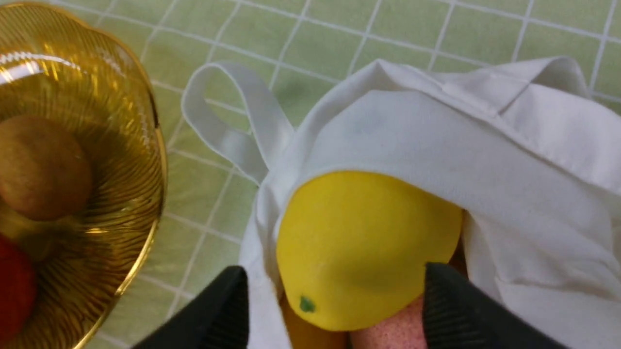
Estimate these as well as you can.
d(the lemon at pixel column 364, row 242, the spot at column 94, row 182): 7.7in
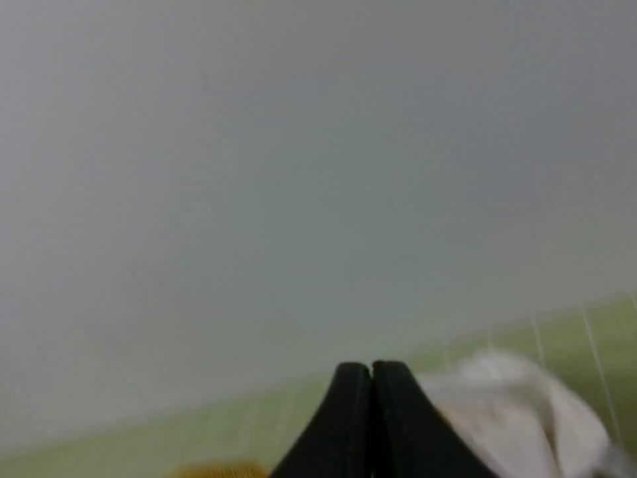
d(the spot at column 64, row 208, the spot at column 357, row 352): 12.4in
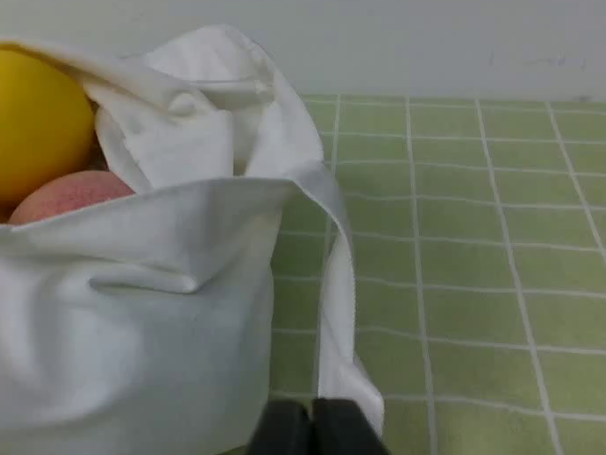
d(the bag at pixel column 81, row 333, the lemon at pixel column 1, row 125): 4.6in
